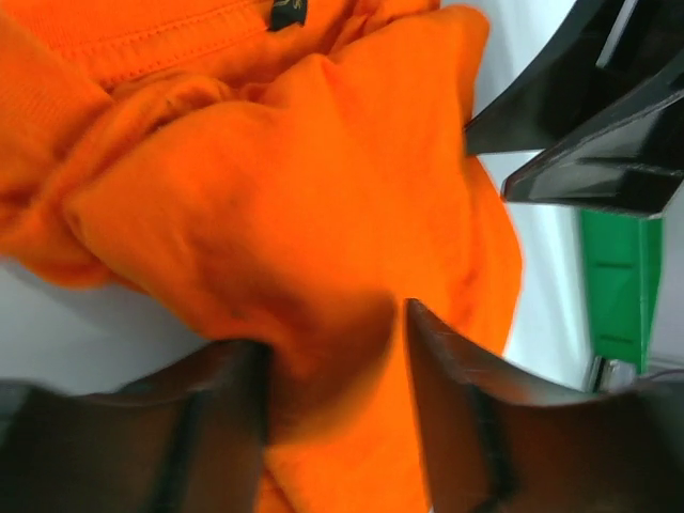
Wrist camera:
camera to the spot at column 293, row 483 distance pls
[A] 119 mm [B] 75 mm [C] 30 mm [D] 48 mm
A
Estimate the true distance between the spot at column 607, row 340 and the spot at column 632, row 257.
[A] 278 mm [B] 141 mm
B
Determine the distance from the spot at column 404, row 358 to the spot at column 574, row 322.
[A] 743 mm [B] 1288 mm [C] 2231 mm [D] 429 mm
D
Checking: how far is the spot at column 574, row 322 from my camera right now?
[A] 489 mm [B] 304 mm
A
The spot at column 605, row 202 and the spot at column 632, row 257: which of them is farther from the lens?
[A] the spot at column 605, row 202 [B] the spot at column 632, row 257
B
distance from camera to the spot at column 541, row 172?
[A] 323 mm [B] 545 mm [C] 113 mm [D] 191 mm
D
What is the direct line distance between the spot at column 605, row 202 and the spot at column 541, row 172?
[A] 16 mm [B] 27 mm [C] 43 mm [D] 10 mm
C
